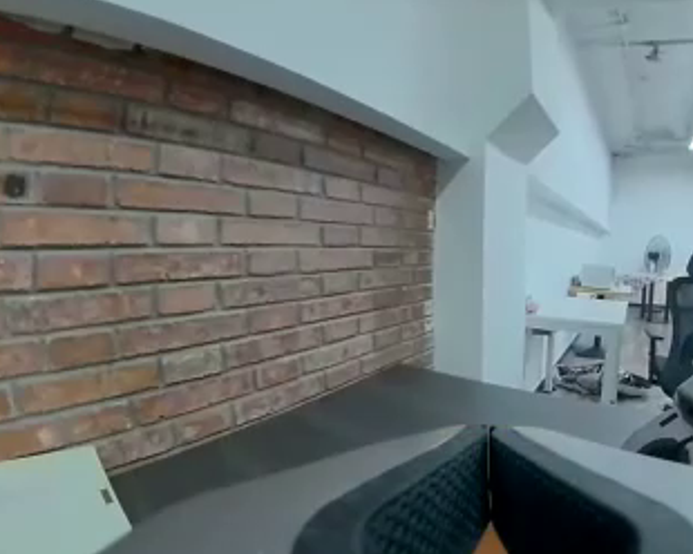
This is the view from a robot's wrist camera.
nearer the camera? pixel <633, 170> or pixel <369, 202> pixel <369, 202>
Looking at this photo, what's the depth of pixel <691, 231>? Use centimeters. Just the number. 304.9
Does pixel <517, 421> fall at a range of less than 80 cm from the camera? Yep
Please give distance of pixel <235, 329> from pixel <271, 445>. Use centimeters. Just the number. 23.5
Estimate depth: pixel <320, 217>. Use centimeters. Just the number. 85.2
Need depth of pixel <271, 445> from the camera. Use centimeters. Just the number. 65.7
What distance separates pixel <235, 329> from the camera? Use centimeters. Just the number. 72.6
